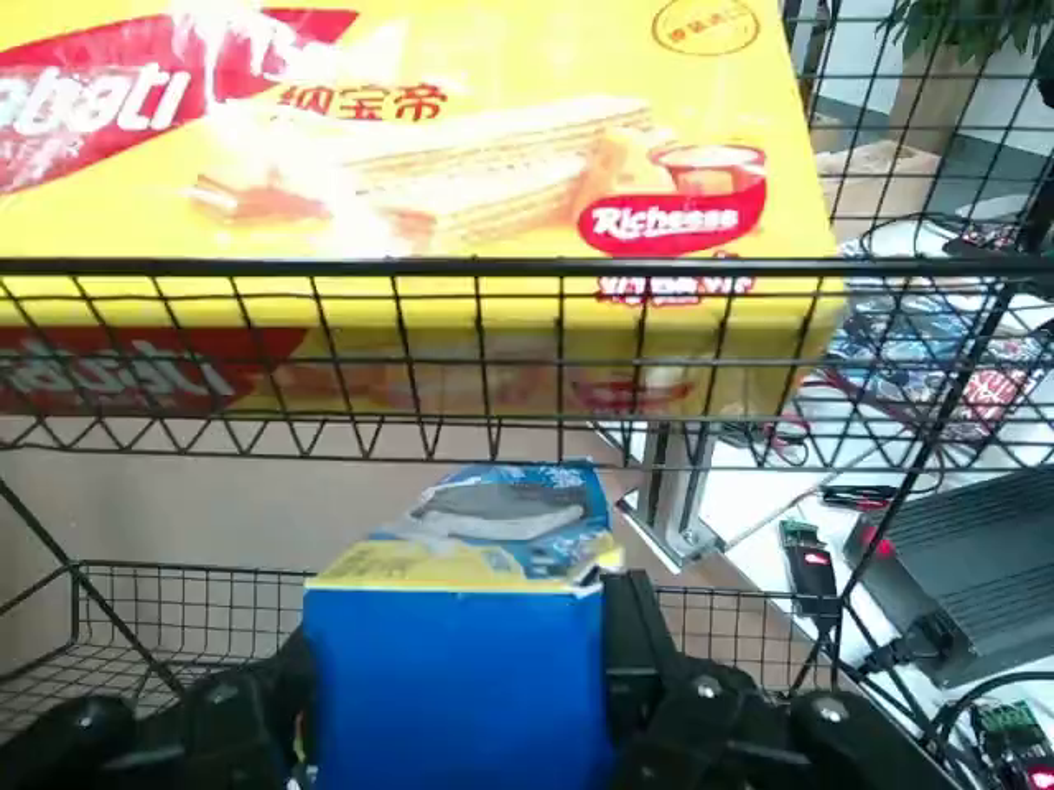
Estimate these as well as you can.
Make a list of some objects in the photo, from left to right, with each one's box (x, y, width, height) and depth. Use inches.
1. yellow wafer box: [0, 0, 842, 416], 4.9 in
2. black wire basket: [0, 561, 810, 180], 18.8 in
3. black wire basket: [0, 258, 1054, 216], 4.2 in

